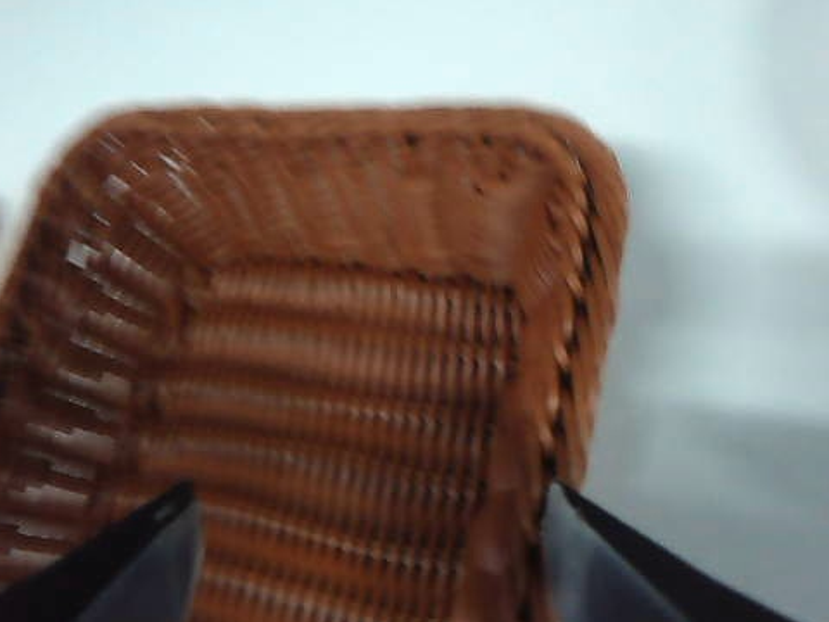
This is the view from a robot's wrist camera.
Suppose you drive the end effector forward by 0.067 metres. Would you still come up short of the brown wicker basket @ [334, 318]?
Yes.
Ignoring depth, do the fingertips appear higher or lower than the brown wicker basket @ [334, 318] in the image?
Lower.
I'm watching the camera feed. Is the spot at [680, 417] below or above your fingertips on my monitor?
Above.
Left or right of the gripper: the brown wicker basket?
Left.
